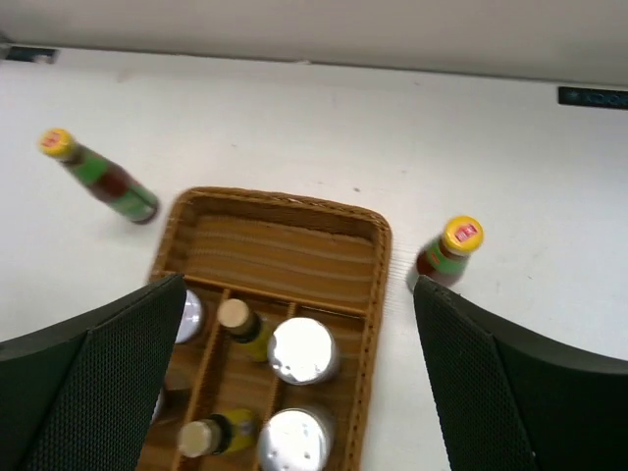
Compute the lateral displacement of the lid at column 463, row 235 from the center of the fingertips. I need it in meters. right 0.134
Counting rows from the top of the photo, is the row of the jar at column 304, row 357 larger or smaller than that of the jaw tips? Larger
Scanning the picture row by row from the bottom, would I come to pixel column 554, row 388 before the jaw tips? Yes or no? Yes
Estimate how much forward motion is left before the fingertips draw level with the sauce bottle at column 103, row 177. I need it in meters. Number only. 0.273
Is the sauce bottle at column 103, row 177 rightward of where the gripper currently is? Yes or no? No
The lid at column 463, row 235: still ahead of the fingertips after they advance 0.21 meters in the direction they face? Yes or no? No
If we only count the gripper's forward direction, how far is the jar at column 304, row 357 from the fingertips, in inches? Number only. 2.1
